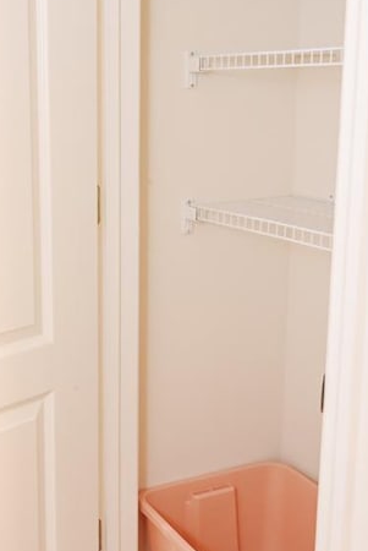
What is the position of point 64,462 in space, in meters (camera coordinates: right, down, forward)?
(-0.25, 0.39, 1.66)

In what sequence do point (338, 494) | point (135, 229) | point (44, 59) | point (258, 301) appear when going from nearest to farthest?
point (338, 494) < point (44, 59) < point (135, 229) < point (258, 301)

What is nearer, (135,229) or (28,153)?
(28,153)

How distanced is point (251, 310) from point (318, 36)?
2.24 ft

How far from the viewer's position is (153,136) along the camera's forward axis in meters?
1.78

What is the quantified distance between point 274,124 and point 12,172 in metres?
0.76

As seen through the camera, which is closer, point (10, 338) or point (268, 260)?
point (10, 338)

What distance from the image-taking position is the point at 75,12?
1.48 meters

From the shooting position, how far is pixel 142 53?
1723 millimetres

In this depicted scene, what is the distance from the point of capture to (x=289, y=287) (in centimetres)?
207

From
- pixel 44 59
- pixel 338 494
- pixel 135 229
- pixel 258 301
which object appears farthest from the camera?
pixel 258 301

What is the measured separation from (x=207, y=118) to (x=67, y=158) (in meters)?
0.44

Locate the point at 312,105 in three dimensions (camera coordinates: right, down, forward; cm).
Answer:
(31, -41, 192)

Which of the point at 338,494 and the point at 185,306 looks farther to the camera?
the point at 185,306

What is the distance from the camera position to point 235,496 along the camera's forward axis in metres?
2.07

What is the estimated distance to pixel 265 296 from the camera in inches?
80.5

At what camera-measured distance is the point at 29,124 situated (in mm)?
1455

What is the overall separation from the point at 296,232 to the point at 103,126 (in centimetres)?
45

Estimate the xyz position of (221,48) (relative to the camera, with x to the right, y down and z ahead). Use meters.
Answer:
(0.09, -0.52, 1.83)

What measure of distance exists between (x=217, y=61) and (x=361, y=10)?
0.84 m

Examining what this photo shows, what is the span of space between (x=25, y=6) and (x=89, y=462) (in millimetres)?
947

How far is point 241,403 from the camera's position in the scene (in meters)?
2.07

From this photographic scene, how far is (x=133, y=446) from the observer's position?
1.83 metres
